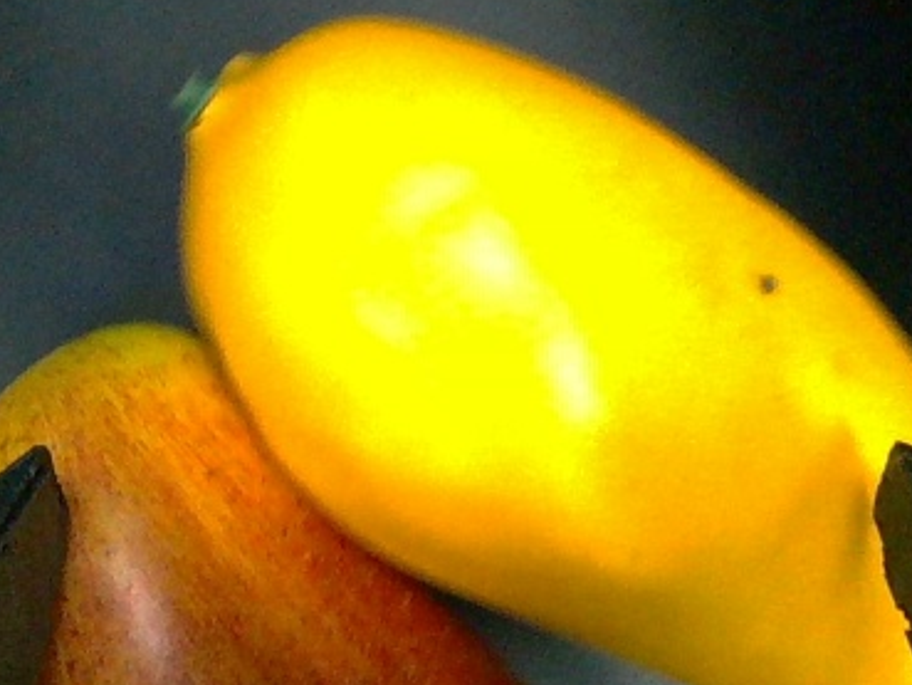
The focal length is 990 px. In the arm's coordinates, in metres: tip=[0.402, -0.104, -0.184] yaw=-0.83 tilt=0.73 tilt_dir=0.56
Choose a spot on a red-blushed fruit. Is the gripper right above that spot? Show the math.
Red-blushed fruit: at (223, 641)
Where the gripper would land: (448, 478)
Error right in the image: about -0.022 m
Error up in the image: about -0.017 m
Image right, in the arm's axes = (cos(yaw), sin(yaw)) = (cos(-0.83), sin(-0.83)) = (0.675, -0.738)
Image up, in the arm's axes = (-sin(yaw), cos(yaw)) = (0.738, 0.675)
Move = error right * image right + error up * image up = -0.022 * (0.675, -0.738) + (-0.017) * (0.738, 0.675) = (-0.027, 0.005) m
Goal = tip + move = (0.402, -0.104) + (-0.027, 0.005) = (0.375, -0.099) m
Distance to move = sqrt((-0.027)^2 + 0.005^2) = 0.027 m
Lined up (within 0.02 m)? 0.027 >= 0.02, so no
